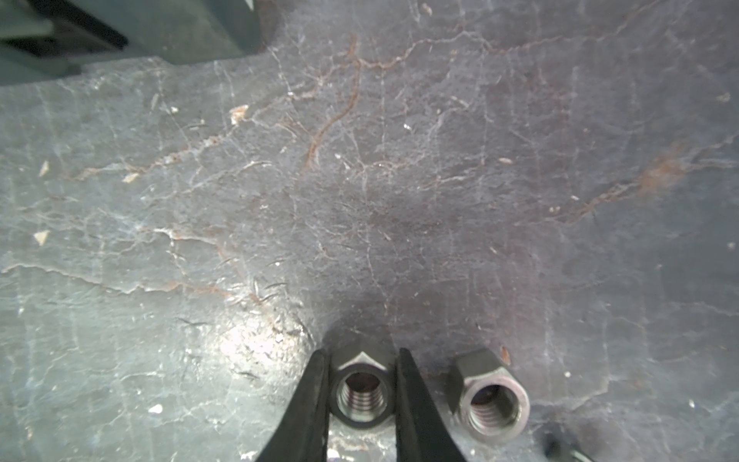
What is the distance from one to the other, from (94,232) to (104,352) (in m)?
0.045

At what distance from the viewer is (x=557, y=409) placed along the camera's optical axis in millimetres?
98

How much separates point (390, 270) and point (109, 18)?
10.2 cm

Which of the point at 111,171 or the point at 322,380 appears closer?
the point at 322,380

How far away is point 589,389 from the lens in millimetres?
98

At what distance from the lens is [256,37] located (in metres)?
0.089

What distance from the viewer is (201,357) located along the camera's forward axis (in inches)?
3.96

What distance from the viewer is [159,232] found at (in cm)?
9.8

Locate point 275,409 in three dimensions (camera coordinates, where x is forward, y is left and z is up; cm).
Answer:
(10.1, 3.4, -6.9)

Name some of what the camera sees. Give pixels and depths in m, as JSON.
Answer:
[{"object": "table", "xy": [360, 179], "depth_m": 0.094}, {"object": "nut", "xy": [362, 393], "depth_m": 0.088}]

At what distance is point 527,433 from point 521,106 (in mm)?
115

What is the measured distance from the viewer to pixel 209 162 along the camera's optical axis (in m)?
0.095

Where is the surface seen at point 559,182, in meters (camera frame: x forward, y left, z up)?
(0.092, -0.070, 0.013)

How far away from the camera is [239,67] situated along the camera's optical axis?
9.3cm

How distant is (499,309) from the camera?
0.096m

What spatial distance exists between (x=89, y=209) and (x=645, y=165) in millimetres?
204

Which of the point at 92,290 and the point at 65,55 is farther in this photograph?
the point at 92,290
